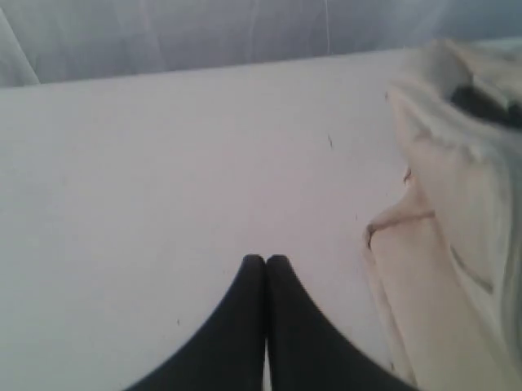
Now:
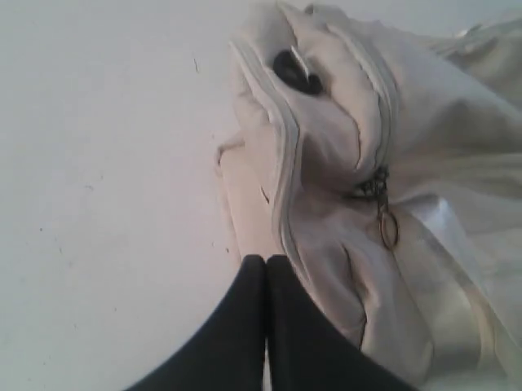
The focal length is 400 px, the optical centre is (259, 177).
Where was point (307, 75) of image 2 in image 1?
[506, 107]
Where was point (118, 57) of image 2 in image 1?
[253, 141]
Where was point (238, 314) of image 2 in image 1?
on the gripper
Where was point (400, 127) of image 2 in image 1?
out of view
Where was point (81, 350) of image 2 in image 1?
out of view
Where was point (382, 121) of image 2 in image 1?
out of view
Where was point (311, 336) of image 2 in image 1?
on the gripper
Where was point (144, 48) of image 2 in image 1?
[278, 132]
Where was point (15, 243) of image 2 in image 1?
[151, 327]
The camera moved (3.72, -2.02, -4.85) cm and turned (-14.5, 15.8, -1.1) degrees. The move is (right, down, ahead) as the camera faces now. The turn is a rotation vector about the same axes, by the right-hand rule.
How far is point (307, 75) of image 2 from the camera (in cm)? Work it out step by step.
Same point in image 1: (506, 107)
Lens distortion: small
With the camera's turn undone = (506, 107) rotated by (14.5, -15.8, 1.1) degrees = (387, 14)
Disparity in x = 387 - 307 = 80 px
Pixels from centre = 387 - 259 = 128 px
Depth = (focal length · move right - pixels from centre · move ahead) / disparity = (400 · 3.72 - 128 · (-4.85)) / 80 = (1488 - (-620.8)) / 80 = 2108.8 / 80 = 26.4 cm
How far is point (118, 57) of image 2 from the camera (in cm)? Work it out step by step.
Same point in image 1: (253, 141)
Lens distortion: small
With the camera's turn undone = (253, 141) rotated by (14.5, -15.8, 1.1) degrees = (137, 28)
Disparity in y = 28 - 57 = -29 px
Pixels from centre = 28 - 177 = -149 px
Depth = (focal length · move down - pixels from centre · move ahead) / disparity = (400 · (-2.02) - (-149) · (-4.85)) / (-29) = (-808 - 722.65) / (-29) = -1530.65 / (-29) = 52.8 cm
